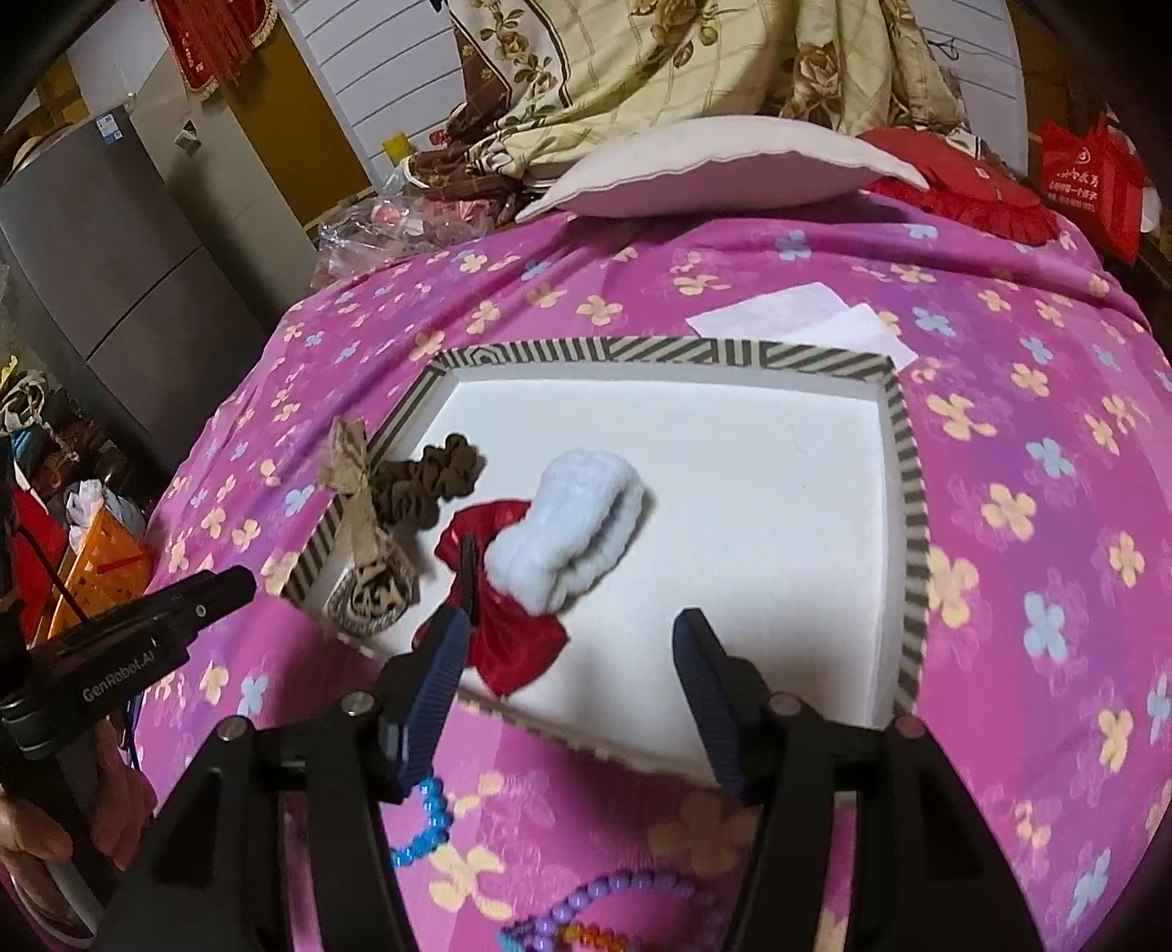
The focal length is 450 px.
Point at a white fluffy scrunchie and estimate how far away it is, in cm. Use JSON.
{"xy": [576, 530], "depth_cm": 19.9}
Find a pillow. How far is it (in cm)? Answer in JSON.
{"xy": [714, 163], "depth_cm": 31.4}
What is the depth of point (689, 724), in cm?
16.7
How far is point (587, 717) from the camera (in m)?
0.183
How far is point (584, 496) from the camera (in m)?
0.204
